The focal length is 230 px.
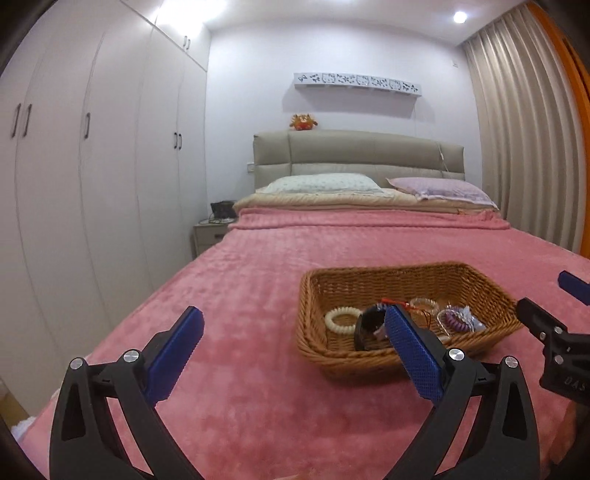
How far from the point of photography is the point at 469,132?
1620 millimetres

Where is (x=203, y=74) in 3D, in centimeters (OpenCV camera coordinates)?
(-86.0, -158.9, 155.4)

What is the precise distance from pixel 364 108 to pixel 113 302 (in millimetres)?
2283

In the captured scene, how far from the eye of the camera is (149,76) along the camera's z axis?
0.895 meters

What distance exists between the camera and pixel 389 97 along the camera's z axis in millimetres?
1632

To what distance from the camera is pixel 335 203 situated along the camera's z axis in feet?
3.782

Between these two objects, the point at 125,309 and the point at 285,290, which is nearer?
the point at 285,290

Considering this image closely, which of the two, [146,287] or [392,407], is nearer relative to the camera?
[392,407]

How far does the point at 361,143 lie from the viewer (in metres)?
1.596

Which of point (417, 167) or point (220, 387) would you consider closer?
point (220, 387)

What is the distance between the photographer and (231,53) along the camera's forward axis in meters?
1.572

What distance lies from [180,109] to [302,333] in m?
1.813

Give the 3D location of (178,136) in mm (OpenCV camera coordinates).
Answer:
(-865, -800, 1388)

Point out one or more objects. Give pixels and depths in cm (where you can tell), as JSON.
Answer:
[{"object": "cream spiral ring", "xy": [341, 321]}, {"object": "nightstand", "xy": [208, 236], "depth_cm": 168.8}, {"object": "black watch", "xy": [369, 327], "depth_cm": 23.1}, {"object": "wicker basket", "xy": [369, 276], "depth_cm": 32.7}, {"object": "clear bead bracelet", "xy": [424, 303]}, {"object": "pink bedspread", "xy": [258, 266], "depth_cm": 52.0}]

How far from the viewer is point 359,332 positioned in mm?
219

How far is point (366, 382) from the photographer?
19.3 centimetres

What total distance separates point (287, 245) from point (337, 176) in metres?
0.770

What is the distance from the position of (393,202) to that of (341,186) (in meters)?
0.300
